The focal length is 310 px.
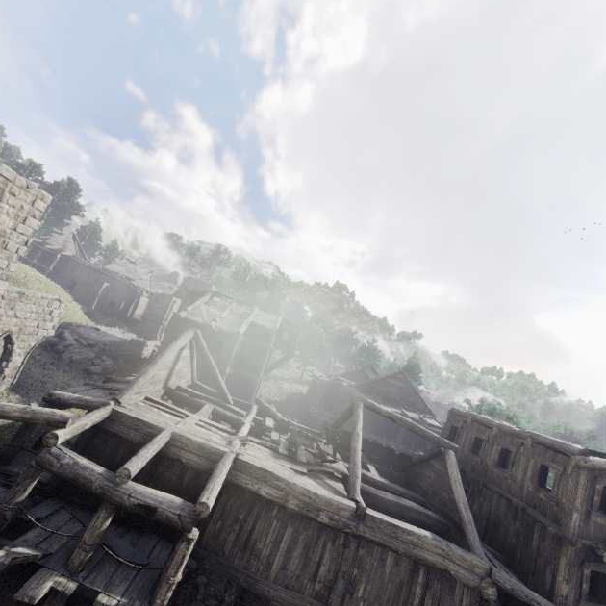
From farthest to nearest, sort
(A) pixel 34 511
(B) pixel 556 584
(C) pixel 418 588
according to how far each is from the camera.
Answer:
(B) pixel 556 584, (C) pixel 418 588, (A) pixel 34 511

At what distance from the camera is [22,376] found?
60.9 feet

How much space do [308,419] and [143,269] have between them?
3665 cm

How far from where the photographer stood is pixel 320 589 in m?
9.73

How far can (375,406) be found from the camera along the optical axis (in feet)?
50.4

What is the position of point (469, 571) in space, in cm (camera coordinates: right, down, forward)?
(544, 877, 1001)

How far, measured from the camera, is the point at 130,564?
7.86 m

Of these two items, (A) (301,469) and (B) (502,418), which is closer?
(A) (301,469)

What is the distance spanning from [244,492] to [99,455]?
4.99 metres

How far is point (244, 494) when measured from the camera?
10.2 m

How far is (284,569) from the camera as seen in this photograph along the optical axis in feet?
32.1

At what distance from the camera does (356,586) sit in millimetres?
9779

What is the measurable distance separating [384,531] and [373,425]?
61.9ft

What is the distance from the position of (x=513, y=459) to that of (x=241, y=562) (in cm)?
1242

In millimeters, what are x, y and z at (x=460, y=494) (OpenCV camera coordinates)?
(6456, 7902, 12623)

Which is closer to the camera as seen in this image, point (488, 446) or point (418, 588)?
point (418, 588)

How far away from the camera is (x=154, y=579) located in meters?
8.31

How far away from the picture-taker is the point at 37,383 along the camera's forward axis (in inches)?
736

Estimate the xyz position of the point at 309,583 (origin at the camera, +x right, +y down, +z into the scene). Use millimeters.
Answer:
(203, 8927, 9752)

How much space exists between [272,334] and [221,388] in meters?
10.8

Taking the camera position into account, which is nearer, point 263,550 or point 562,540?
point 263,550

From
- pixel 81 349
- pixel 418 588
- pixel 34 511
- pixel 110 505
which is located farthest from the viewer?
pixel 81 349

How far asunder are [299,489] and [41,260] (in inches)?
2069
